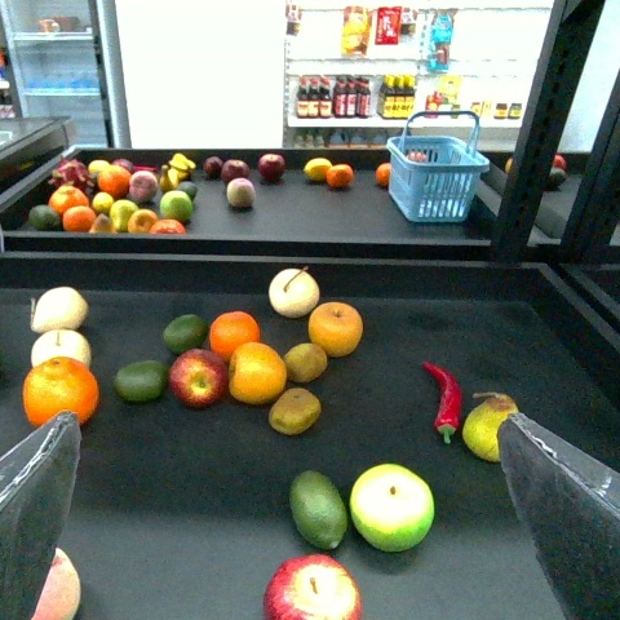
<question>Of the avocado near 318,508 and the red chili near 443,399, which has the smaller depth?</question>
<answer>The avocado</answer>
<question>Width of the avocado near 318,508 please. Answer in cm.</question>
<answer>5.4 cm</answer>
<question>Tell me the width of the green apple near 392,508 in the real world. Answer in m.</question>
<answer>0.084 m</answer>
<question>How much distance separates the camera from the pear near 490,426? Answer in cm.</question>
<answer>61.2 cm</answer>
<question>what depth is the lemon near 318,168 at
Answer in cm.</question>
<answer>172.2 cm</answer>
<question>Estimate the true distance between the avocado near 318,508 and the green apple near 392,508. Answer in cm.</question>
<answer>7.3 cm</answer>
